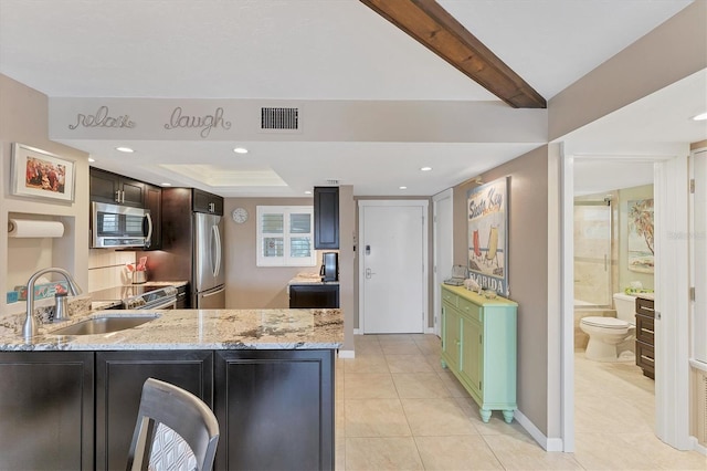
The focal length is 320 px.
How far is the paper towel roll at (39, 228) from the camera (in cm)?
194.1
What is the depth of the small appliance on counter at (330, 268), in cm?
416.0
